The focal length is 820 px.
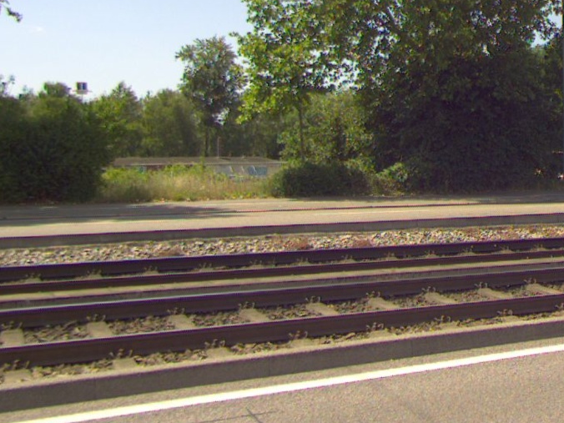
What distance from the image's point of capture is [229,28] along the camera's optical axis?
27.4m

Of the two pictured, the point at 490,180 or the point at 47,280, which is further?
the point at 490,180

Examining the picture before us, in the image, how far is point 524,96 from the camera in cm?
3215

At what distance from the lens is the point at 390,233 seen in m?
13.2

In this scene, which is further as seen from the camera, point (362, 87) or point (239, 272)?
point (362, 87)

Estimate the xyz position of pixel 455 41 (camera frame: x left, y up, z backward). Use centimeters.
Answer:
(-656, 620, -3042)

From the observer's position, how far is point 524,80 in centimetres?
3185

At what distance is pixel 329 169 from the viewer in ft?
91.0

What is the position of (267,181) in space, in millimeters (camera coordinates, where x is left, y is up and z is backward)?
(374, 939, -26926)

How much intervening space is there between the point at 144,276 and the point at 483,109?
21722 mm

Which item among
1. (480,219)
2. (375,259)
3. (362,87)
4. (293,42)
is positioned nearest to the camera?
(375,259)

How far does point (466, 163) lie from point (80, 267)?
20941 mm

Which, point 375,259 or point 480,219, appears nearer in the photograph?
point 375,259

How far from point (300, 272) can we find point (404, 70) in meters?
21.7

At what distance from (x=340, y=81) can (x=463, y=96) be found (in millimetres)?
7080

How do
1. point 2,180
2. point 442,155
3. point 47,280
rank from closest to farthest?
point 47,280, point 2,180, point 442,155

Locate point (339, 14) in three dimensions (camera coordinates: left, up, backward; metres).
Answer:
(-1.99, 6.48, -28.04)

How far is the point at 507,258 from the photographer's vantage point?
996cm

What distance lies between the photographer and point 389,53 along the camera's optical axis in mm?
28499

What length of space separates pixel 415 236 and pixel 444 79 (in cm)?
1641

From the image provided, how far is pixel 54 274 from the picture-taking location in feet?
35.3

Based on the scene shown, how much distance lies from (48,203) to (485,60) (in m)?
15.2

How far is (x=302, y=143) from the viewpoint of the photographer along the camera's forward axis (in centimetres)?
3450
